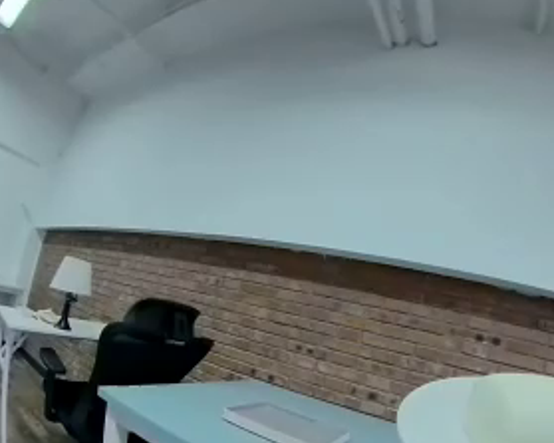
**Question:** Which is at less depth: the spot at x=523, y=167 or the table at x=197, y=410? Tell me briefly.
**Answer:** Looks like the table at x=197, y=410.

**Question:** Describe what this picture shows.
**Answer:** A room with a white upper wall above exposed brick, with a black office chair, a desk holding a lamp, and a pale table in the foreground with a flat object and a pale rounded object at its right.

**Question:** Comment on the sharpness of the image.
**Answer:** Slightly soft and low-resolution.

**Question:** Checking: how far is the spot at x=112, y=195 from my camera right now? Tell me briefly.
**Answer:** Roughly 2.62 meters.

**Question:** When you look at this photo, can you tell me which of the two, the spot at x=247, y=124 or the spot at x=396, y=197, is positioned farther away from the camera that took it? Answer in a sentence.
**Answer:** That would be the spot at x=247, y=124.

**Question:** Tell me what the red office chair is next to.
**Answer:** The office chair is black, not red, and it is next to a desk with a lamp on it.

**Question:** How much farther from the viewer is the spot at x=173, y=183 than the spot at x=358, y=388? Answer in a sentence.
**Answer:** The gap is 1.04 meters.

